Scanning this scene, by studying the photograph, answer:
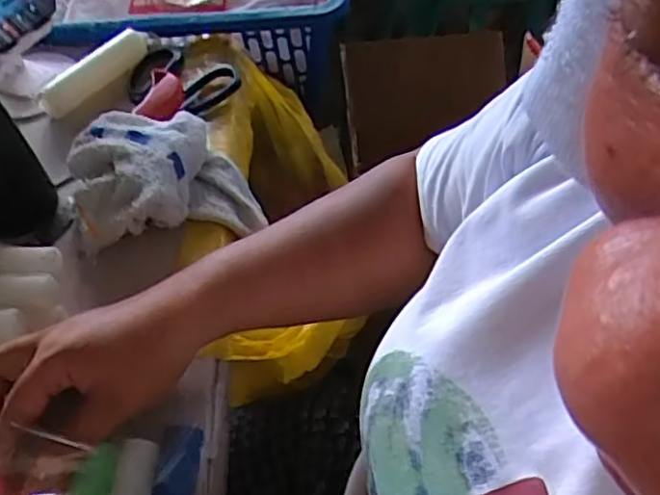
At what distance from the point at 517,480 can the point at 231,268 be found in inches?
7.77

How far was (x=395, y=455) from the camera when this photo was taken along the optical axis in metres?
0.282

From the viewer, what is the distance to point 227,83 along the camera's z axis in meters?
0.585

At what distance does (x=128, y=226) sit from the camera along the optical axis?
17.60 inches

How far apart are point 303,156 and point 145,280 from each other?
25.0 cm

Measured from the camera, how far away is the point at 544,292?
246 mm

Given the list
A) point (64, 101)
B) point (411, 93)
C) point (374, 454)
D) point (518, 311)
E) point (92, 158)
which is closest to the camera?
point (518, 311)

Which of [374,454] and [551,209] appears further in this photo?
[374,454]

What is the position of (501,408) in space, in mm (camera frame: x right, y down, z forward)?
(66, 62, 251)

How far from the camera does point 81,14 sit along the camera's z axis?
0.780 meters

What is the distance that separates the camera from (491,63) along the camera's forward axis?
1158mm

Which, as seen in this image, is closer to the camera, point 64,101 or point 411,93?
point 64,101

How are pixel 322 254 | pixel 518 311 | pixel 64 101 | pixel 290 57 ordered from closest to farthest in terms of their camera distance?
pixel 518 311
pixel 322 254
pixel 64 101
pixel 290 57

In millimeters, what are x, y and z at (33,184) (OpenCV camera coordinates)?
(-232, -49, 508)

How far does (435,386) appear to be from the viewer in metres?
0.274

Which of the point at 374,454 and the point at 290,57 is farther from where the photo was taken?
the point at 290,57

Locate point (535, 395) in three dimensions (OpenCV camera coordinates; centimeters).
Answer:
(7.7, 5.5, 24.4)

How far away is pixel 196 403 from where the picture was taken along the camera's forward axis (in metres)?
0.400

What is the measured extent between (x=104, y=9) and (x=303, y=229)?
53.2cm

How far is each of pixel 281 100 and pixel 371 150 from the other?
1.410 feet

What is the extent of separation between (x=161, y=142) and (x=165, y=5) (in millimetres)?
349

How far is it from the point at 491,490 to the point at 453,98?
976 mm

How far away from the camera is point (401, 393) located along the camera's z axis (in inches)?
11.39
